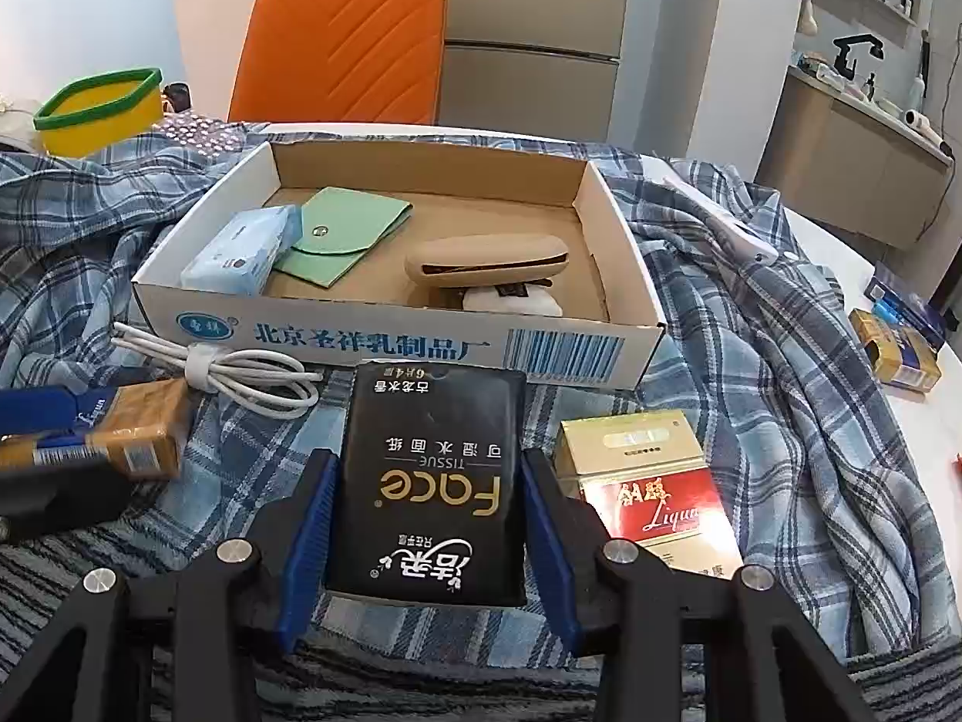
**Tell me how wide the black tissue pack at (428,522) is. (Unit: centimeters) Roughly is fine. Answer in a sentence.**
The real-world width of the black tissue pack at (428,522) is close to 4 centimeters.

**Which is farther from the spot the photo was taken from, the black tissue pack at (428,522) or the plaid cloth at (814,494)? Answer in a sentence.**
From the camera's viewpoint, the farther of the black tissue pack at (428,522) and the plaid cloth at (814,494) is the plaid cloth.

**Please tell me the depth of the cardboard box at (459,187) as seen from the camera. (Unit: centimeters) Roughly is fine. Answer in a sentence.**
The cardboard box at (459,187) sits 33 centimeters from the camera.

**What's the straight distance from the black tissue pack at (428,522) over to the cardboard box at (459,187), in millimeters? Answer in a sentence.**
A straight line from the black tissue pack at (428,522) to the cardboard box at (459,187) would be 277 millimeters long.

